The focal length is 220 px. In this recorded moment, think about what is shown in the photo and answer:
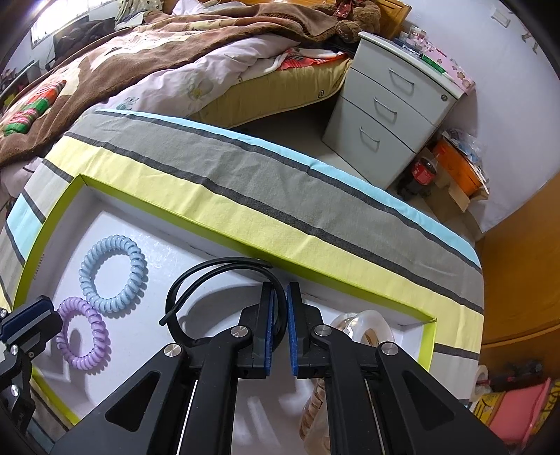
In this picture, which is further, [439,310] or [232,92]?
[232,92]

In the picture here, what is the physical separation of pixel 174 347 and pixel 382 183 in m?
0.940

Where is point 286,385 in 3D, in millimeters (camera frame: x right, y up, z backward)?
(5, -89, -105)

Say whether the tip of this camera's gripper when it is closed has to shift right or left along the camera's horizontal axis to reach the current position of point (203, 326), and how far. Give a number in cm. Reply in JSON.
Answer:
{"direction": "left", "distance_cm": 4.5}

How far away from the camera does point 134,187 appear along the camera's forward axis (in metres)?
0.145

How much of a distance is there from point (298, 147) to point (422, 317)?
2.967 ft

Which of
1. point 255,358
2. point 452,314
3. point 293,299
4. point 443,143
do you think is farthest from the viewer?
point 443,143

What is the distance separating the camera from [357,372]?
56mm

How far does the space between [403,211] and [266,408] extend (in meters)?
0.194

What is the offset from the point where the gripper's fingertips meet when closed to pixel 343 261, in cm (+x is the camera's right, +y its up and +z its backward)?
(4.5, 1.8, -1.8)

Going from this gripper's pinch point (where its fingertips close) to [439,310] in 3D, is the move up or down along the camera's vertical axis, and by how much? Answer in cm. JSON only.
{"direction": "down", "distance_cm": 3.0}

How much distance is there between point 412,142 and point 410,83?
0.221m

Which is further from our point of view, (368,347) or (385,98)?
(385,98)

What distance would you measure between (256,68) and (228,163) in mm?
523

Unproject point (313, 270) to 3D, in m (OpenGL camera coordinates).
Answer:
(0.017, -0.017, -0.106)

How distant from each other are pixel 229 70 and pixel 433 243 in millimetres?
528

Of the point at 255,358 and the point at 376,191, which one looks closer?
the point at 255,358

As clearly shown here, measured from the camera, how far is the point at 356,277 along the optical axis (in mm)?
144

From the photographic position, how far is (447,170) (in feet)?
2.295

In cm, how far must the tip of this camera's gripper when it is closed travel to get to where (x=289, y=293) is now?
2.3

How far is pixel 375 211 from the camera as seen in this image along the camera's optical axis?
0.171m

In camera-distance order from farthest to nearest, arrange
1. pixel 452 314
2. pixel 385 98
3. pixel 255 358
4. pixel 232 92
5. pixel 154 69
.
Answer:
pixel 385 98 > pixel 232 92 > pixel 154 69 > pixel 452 314 > pixel 255 358

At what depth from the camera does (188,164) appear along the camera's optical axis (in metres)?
0.161

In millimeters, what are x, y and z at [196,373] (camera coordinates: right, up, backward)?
(-30, -51, -63)

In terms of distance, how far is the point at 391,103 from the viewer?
1.886 feet

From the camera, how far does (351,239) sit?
0.156 m

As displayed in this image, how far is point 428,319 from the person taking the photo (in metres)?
0.107
